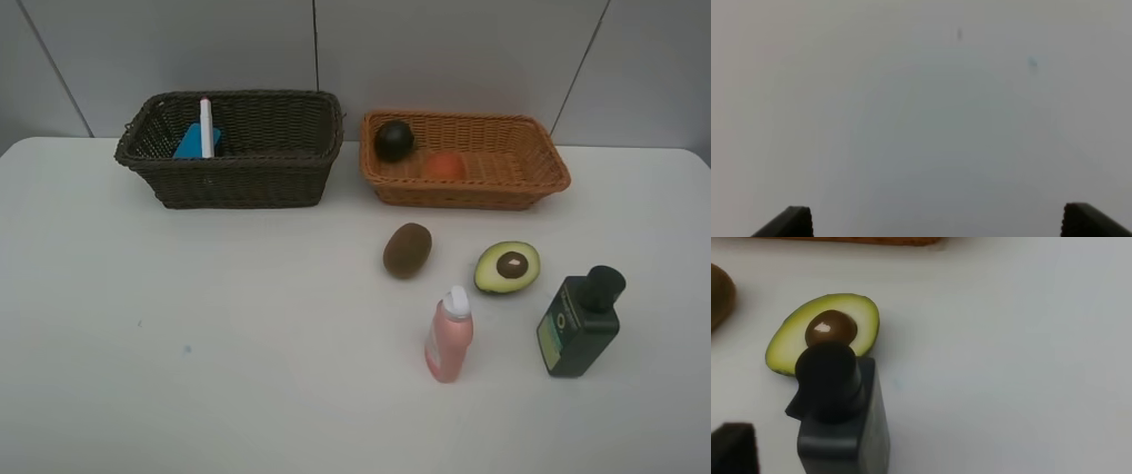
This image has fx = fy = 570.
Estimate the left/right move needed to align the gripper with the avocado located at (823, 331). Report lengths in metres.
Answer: left 0.085
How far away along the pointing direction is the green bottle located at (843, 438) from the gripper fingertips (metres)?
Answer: 0.157
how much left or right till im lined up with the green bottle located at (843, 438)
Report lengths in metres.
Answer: left 0.051
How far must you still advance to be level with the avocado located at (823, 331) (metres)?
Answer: 0.289
